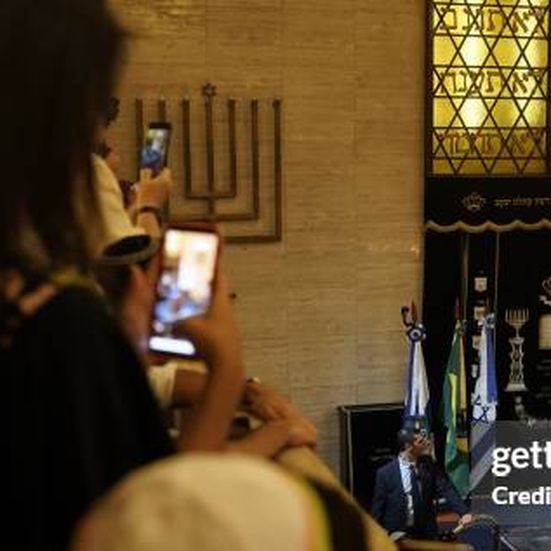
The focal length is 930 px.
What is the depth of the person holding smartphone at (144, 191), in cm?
197.2
